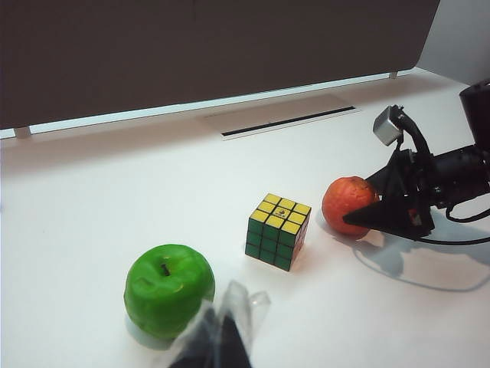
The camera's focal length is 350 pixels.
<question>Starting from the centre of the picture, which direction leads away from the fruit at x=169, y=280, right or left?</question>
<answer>right</answer>
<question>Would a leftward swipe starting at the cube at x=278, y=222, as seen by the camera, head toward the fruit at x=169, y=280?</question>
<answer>yes</answer>
